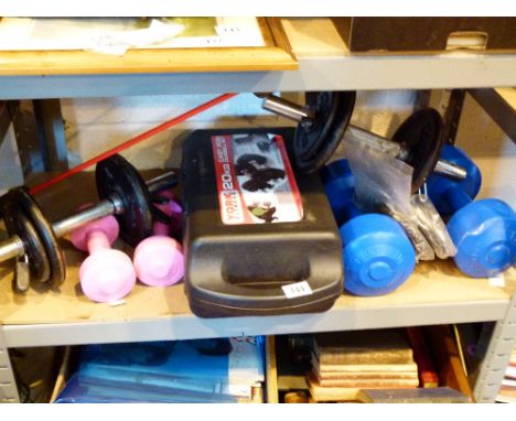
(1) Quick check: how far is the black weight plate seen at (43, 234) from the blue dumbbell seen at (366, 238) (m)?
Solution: 0.47
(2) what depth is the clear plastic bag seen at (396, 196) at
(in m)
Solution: 1.53
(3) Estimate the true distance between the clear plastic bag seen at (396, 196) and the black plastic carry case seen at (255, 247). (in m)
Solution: 0.26
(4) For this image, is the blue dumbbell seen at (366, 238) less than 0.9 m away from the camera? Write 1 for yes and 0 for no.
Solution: 0
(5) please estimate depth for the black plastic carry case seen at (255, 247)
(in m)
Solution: 1.42
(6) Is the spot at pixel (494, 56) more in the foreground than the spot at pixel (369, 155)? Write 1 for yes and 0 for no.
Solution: 1
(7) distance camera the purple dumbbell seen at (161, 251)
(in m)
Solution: 1.49
